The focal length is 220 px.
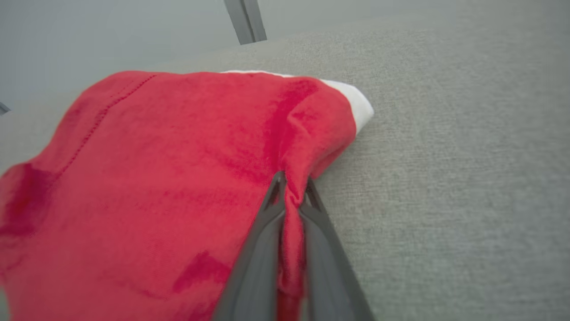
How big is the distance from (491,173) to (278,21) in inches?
22.26

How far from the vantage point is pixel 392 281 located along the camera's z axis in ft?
0.297

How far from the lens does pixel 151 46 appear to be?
59.7 cm

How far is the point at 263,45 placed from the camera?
270 mm

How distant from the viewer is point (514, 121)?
125mm

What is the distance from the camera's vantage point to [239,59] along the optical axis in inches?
9.96

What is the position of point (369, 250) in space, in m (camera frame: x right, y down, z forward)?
(0.039, 0.041, 0.099)

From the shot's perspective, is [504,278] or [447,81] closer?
[504,278]

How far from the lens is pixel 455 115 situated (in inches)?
5.33

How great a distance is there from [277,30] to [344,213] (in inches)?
22.42

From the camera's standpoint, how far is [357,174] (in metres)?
0.122

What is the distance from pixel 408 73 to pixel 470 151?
81mm

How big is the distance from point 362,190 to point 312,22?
549mm

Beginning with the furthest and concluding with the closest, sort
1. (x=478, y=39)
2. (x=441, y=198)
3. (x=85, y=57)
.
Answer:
(x=85, y=57), (x=478, y=39), (x=441, y=198)

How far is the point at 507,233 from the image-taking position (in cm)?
9.2

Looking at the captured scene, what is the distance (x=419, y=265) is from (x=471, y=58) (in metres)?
0.173

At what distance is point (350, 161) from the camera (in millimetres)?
129

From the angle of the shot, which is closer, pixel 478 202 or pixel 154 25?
pixel 478 202

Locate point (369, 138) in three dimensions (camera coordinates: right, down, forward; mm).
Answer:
(53, -13, 136)

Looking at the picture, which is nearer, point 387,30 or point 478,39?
point 478,39

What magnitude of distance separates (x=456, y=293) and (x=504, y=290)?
0.061 feet

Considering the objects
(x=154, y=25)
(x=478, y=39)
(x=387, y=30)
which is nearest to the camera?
(x=478, y=39)

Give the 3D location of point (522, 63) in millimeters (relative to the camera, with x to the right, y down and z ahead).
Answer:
(178, -72, 154)
